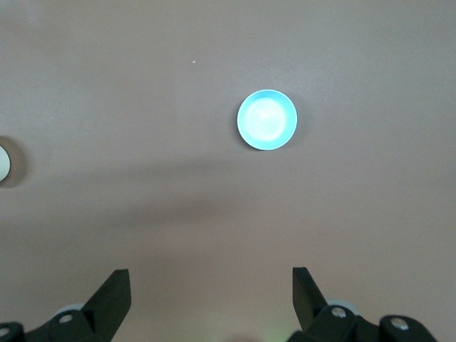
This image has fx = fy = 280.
width of the sky blue bowl in scene - 12 centimetres.
sensor-to-sky blue bowl distance - 59 centimetres.
